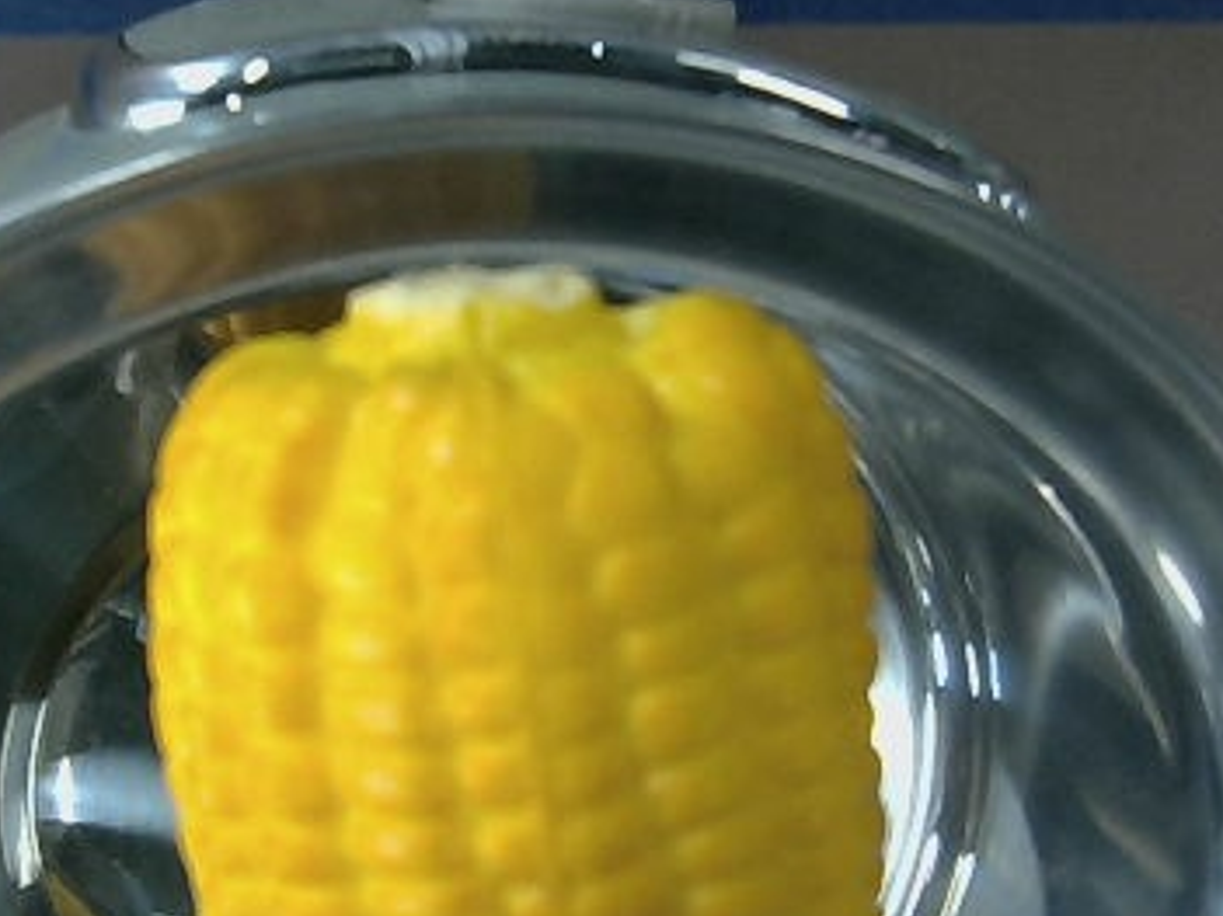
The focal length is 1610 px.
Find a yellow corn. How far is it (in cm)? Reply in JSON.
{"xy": [510, 545], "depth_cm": 9.8}
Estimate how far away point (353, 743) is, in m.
0.100
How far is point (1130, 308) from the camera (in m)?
0.175
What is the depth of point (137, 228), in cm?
15.9
